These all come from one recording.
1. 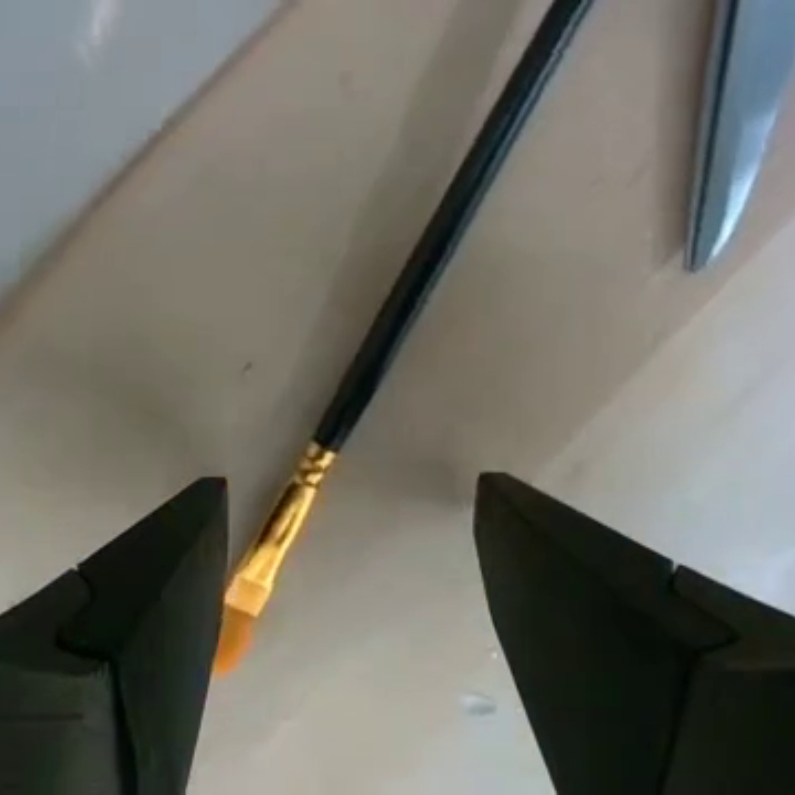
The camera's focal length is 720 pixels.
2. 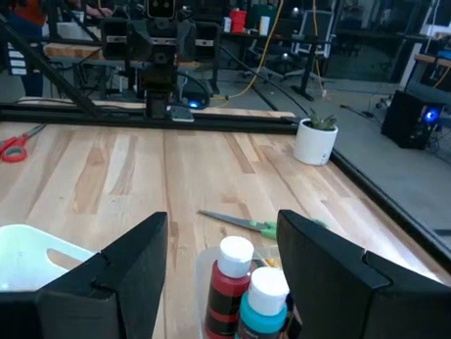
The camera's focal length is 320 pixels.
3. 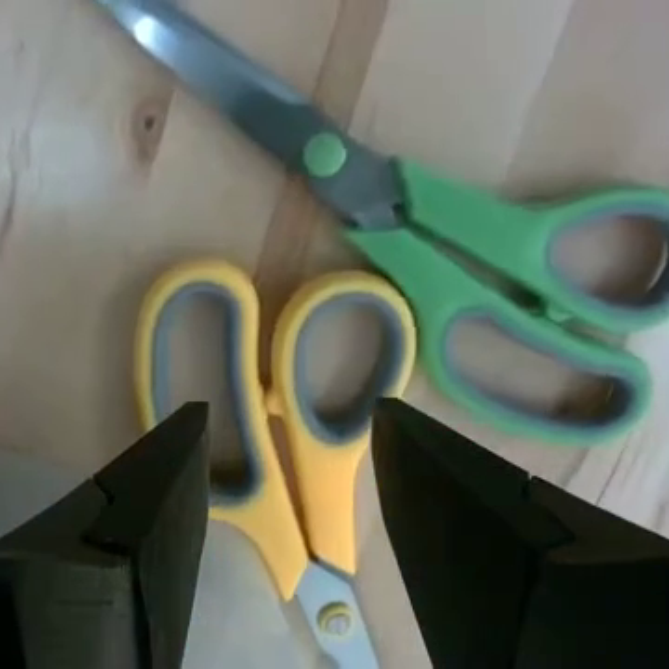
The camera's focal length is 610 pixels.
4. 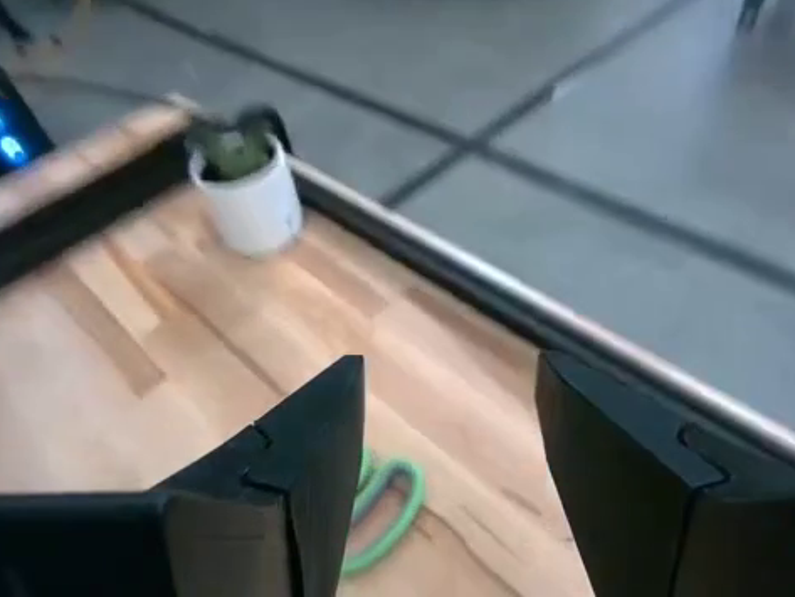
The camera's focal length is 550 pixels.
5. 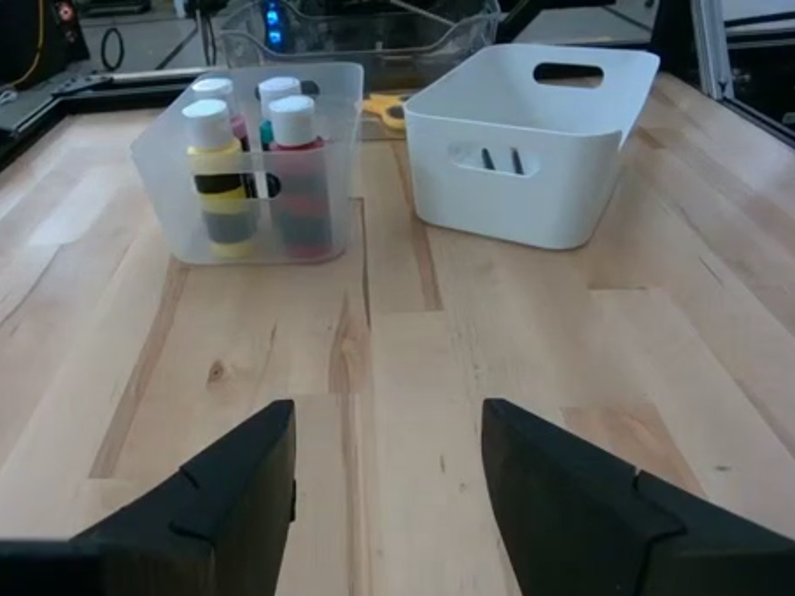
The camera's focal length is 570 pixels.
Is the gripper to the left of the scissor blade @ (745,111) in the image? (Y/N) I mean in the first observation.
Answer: Y.
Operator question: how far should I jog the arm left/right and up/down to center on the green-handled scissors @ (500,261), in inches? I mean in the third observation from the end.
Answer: right 2.2 / up 0.7
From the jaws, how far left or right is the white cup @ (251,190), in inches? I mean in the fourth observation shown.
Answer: left 5.3
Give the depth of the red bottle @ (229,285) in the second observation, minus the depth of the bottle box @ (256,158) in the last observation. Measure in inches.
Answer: -3.5
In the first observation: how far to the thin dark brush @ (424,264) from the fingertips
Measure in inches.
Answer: 1.5
